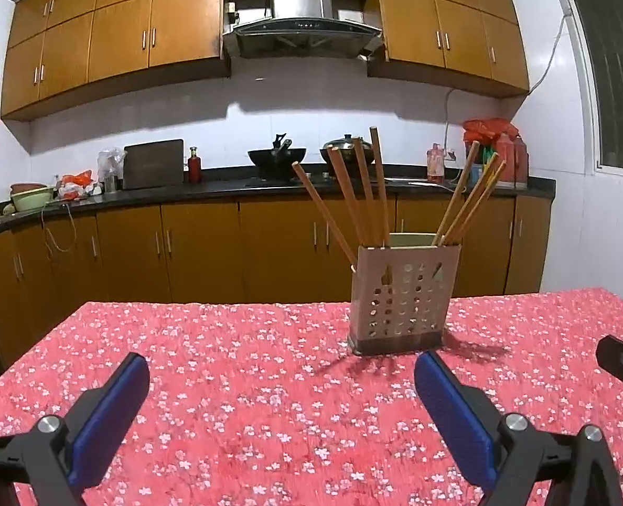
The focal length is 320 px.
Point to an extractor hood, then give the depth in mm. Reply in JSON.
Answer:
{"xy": [303, 24], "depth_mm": 1361}

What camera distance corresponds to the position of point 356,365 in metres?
0.372

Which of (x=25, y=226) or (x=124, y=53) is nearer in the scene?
(x=25, y=226)

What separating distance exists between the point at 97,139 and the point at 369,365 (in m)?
2.240

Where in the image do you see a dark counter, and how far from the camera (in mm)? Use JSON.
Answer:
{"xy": [232, 187], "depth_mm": 1511}

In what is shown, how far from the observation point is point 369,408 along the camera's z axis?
29.4 centimetres

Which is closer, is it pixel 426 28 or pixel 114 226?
pixel 114 226

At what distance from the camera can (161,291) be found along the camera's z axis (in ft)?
4.888

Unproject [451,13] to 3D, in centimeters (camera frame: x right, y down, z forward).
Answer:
(92.2, -150.9, 147.0)

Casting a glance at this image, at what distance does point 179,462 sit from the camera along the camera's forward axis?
0.213 m

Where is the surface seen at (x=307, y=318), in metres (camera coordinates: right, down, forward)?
(-0.005, 0.100, 0.492)

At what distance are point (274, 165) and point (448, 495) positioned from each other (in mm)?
1577

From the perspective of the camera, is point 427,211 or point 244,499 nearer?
point 244,499

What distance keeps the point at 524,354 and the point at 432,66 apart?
178.4cm

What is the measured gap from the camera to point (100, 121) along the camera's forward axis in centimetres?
171.9

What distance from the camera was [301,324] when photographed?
18.57 inches

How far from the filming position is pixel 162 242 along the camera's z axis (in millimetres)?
1428

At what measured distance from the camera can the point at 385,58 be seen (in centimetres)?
154.8

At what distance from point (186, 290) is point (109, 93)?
141.5 centimetres
